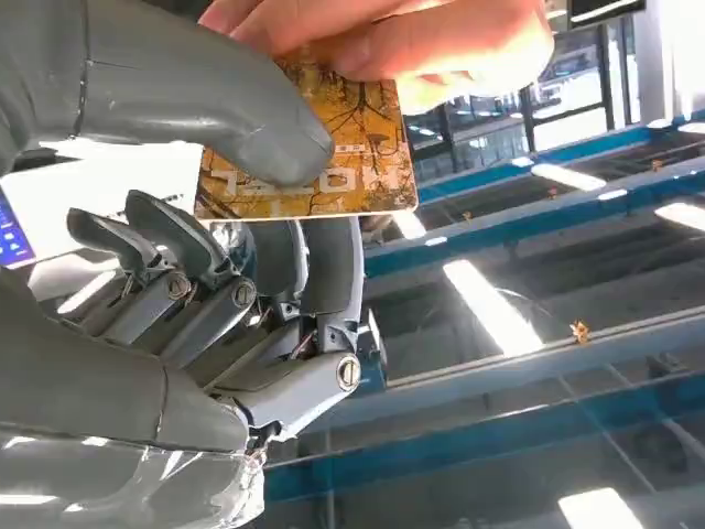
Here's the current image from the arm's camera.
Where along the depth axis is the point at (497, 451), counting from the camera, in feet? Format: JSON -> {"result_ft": 8}
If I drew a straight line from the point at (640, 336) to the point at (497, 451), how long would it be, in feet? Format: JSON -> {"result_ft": 3}
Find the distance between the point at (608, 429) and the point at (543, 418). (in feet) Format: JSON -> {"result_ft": 1}
